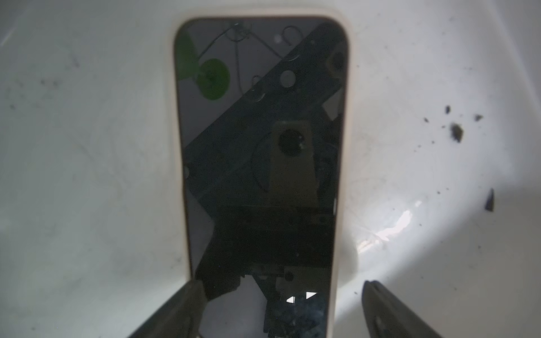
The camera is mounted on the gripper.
Relative to my fingertips, how far to the side is the phone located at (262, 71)?
Answer: Best guess: 0.2 in left.
How far should the end effector advance along its axis to be level with the phone?
Answer: Roughly 1.1 in.
In the wrist-mounted camera's frame, is an up or a down shift needed to point at the phone?
Answer: Should be up.
